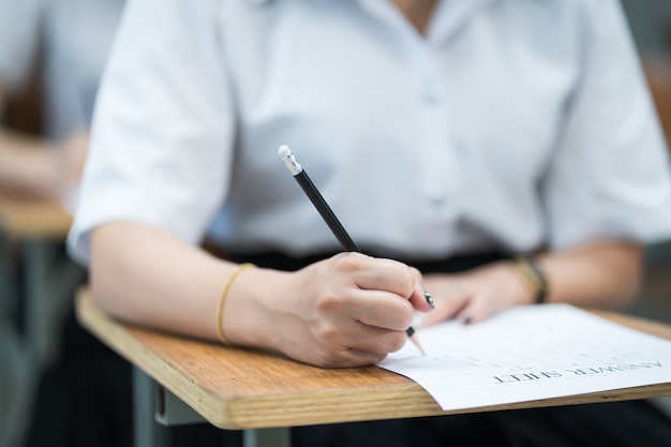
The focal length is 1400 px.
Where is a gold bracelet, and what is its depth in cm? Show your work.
Pixel: (224, 300)
Endpoints: (219, 339), (240, 264)
Size in pixels = sqrt((240 - 219)^2 + (339 - 264)^2) = 78 px
Real size ≈ 5.7 cm
Distance = focal length * real size / size in pixels = 1400 * 5.7 / 78 = 102.3 cm
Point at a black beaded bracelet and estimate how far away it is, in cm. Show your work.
Pixel: (533, 277)
Endpoints: (521, 256), (545, 301)
Size in pixels = sqrt((545 - 521)^2 + (301 - 256)^2) = 51 px
Real size ≈ 4.5 cm
Distance = focal length * real size / size in pixels = 1400 * 4.5 / 51 = 123.5 cm
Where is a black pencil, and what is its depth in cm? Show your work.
Pixel: (327, 213)
Endpoints: (280, 147), (423, 353)
Size in pixels = sqrt((423 - 280)^2 + (353 - 147)^2) = 251 px
Real size ≈ 16.9 cm
Distance = focal length * real size / size in pixels = 1400 * 16.9 / 251 = 94.3 cm
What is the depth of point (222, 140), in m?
1.200
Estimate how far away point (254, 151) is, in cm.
123.1
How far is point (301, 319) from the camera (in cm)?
95.9
